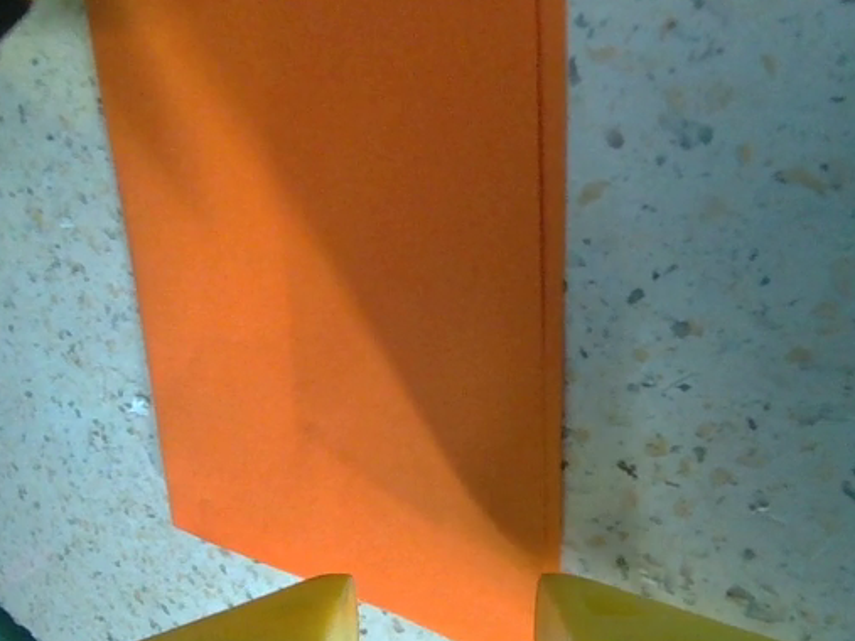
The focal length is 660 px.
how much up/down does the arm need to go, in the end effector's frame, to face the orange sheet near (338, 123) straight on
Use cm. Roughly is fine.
6 cm up
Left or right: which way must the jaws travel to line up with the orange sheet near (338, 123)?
left
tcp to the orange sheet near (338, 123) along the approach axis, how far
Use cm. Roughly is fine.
around 4 cm
